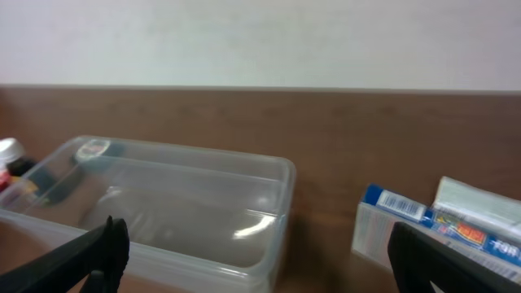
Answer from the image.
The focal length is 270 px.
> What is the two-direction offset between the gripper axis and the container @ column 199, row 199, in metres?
It's 0.084 metres to the left and 0.154 metres down.
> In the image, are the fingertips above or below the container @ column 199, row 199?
In the image, the fingertips are below the container @ column 199, row 199.
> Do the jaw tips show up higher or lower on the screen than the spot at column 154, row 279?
The jaw tips are higher in the photo.
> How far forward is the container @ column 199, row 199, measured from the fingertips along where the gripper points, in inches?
The container @ column 199, row 199 is 9.3 inches ahead.
